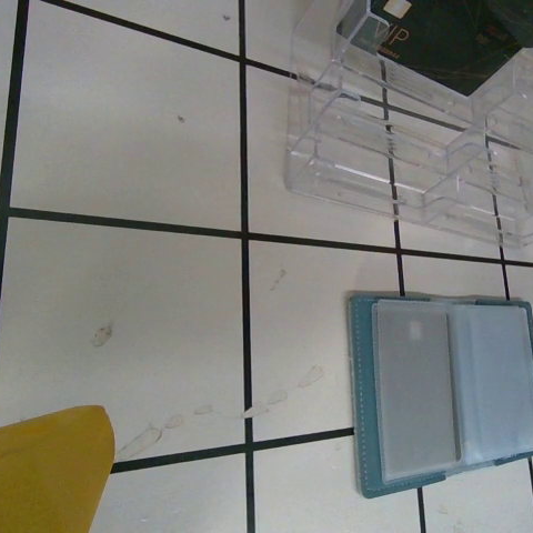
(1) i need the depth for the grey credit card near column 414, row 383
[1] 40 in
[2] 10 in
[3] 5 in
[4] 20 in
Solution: [2] 10 in
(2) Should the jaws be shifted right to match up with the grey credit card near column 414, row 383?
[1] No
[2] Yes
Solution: [2] Yes
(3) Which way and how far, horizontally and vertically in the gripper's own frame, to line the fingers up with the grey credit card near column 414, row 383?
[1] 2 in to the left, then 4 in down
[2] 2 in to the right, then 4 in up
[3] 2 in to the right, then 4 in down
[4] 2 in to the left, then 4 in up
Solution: [3] 2 in to the right, then 4 in down
